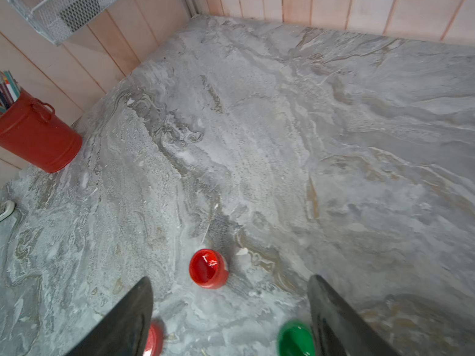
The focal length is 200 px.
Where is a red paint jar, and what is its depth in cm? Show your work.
Location: (208, 266)
Opposite edges: (190, 262), (228, 276)
Apparent span = sqrt((228 - 190)^2 + (276 - 262)^2) = 40 px
Real span: about 4.0 cm
Distance = focal length * real span / apparent span = 200 * 4.0 / 40 = 20.0 cm
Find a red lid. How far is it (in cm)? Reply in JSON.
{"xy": [153, 343], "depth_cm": 20.3}
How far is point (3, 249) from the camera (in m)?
0.338
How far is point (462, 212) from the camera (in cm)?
18.3
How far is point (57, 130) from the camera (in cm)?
38.1
